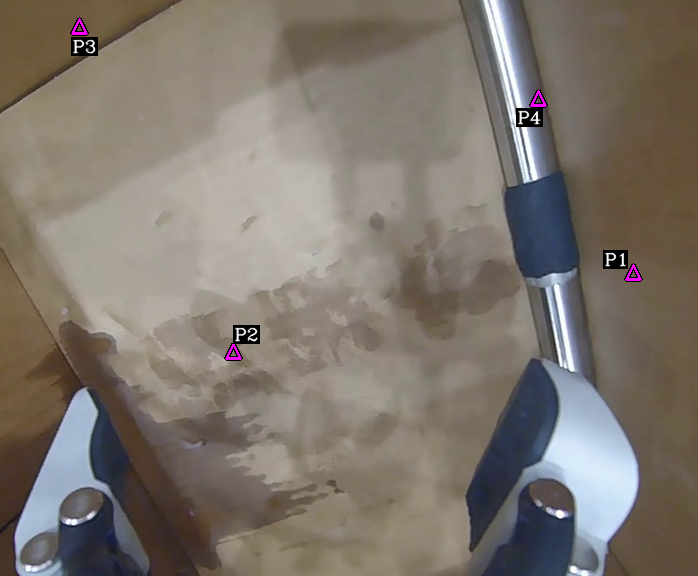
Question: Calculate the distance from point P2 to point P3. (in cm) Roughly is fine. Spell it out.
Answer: thirteen centimetres

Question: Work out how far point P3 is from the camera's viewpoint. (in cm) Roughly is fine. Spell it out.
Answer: fourteen centimetres

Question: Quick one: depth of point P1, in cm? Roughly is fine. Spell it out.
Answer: twelve centimetres

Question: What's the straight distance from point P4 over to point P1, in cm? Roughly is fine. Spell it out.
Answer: six centimetres

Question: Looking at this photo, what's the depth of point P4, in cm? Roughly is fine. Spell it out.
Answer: fifteen centimetres

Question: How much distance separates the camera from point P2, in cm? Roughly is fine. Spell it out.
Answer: eighteen centimetres

